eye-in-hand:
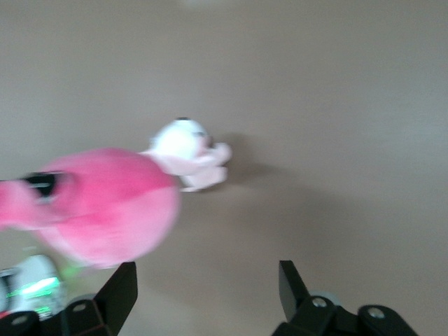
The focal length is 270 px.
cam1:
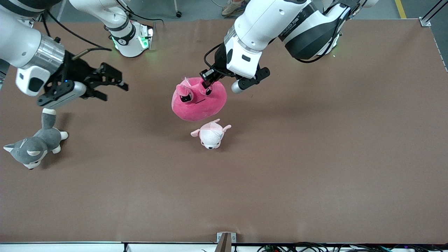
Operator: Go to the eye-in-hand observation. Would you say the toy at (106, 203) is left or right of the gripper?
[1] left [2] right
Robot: [1] left
